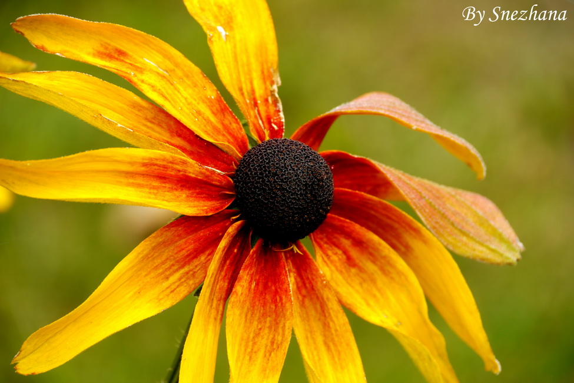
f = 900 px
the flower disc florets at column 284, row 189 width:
2 centimeters.
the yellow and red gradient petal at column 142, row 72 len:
4 centimeters.
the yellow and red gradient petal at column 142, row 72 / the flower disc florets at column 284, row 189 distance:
3 centimeters.
